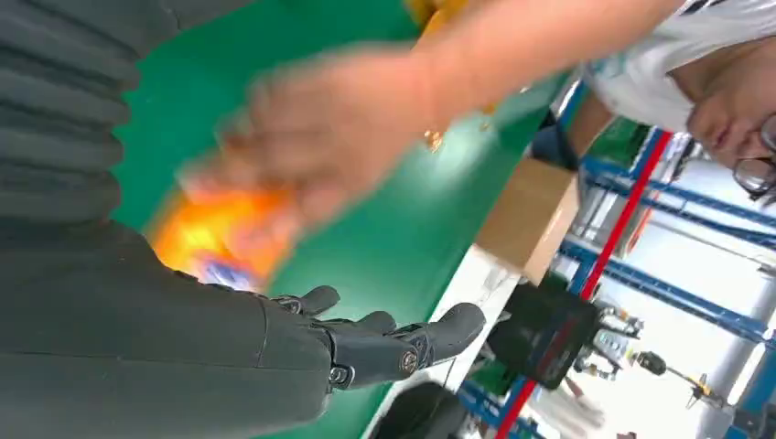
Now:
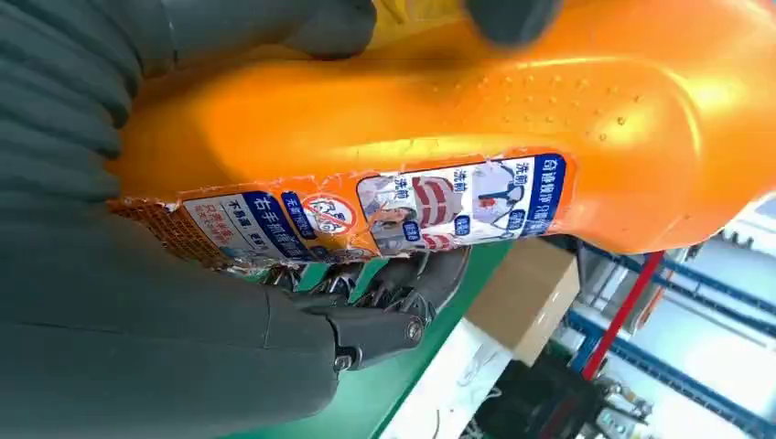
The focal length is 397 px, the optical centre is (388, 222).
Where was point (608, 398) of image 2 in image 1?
[603, 320]
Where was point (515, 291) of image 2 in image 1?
[520, 213]
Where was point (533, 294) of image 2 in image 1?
[537, 214]
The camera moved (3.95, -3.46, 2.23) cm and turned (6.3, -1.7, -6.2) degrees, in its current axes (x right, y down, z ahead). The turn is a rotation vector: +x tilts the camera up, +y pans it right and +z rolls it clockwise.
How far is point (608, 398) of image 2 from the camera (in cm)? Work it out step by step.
Same point in image 1: (603, 320)
Lens distortion: small
Without the rotation = (603, 320) rotated by (-6.3, 1.7, 6.2) degrees = (612, 395)
Shift in x = 612 - 608 = 4 px, too small to triangulate
Depth ~ 377.2 cm
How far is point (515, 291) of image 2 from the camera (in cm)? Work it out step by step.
Same point in image 1: (520, 213)
Lens distortion: small
Without the rotation = (520, 213) rotated by (-6.3, 1.7, 6.2) degrees = (532, 272)
Shift in y = 272 - 291 = -19 px
Pixels from centre = 272 - 222 = 50 px
Depth = (focal length * move down - pixels from centre * move ahead) / shift = (397 * (-3.46) - 50 * 2.23) / (-19) = (-1373.62 - 111.5) / (-19) = -1485.12 / (-19) = 78.2 cm
